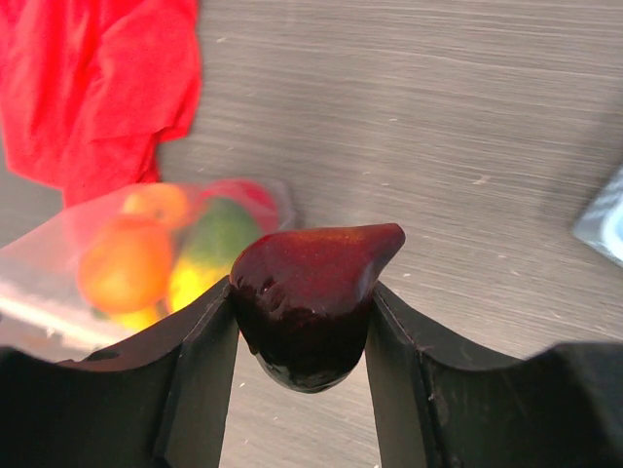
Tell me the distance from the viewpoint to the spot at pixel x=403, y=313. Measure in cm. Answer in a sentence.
From the lens, the spot at pixel x=403, y=313 is about 10 cm away.

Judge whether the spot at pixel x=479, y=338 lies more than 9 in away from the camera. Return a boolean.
True

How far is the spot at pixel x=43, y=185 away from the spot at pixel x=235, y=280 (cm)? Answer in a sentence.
The distance separating the spot at pixel x=43, y=185 and the spot at pixel x=235, y=280 is roughly 49 cm.

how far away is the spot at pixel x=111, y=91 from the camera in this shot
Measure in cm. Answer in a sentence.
From where the picture was taken, the spot at pixel x=111, y=91 is about 42 cm away.

